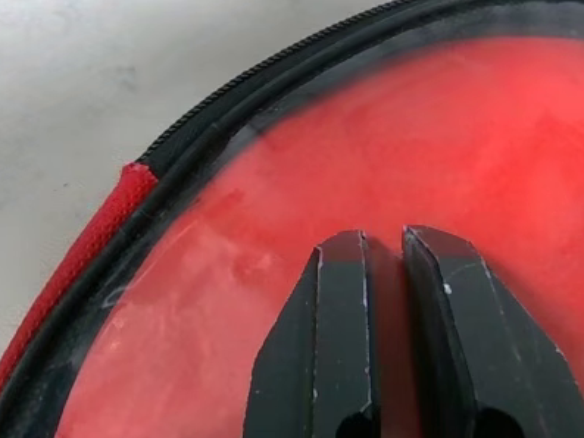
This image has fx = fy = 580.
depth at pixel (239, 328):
99 mm
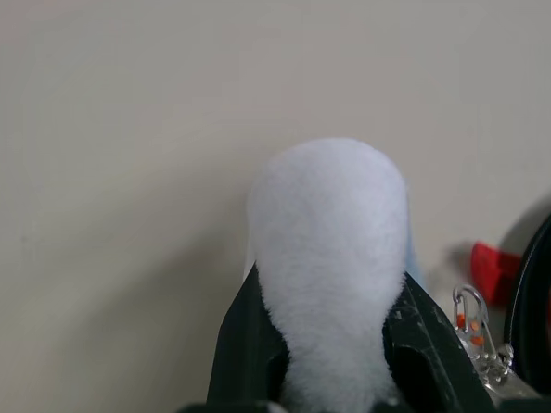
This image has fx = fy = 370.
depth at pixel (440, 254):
163 mm
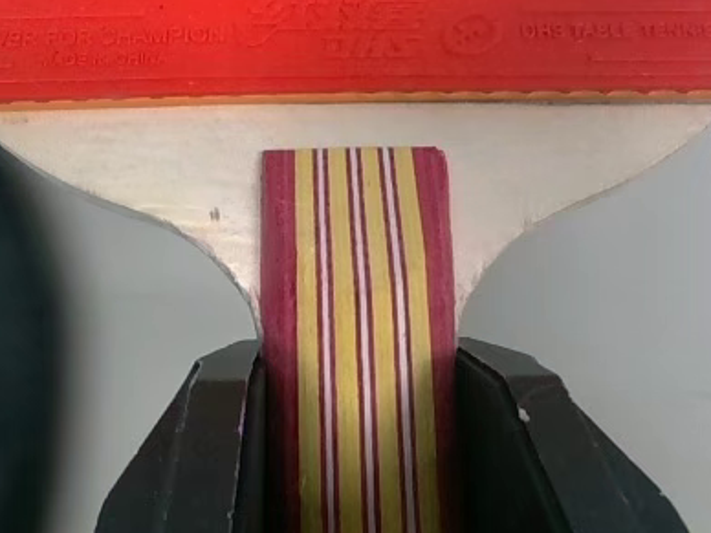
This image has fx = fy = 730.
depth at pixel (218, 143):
102 mm
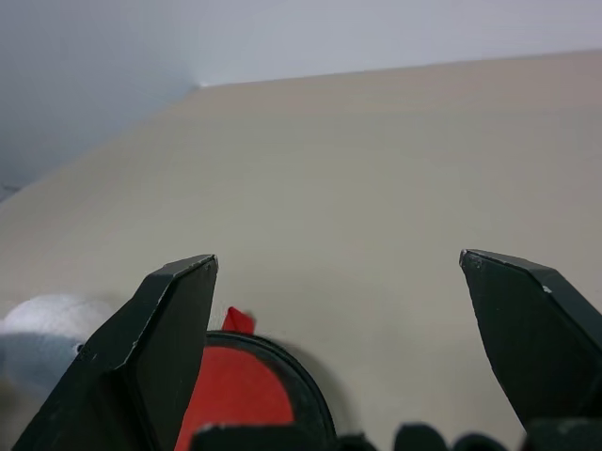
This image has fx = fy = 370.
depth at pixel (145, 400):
61 mm
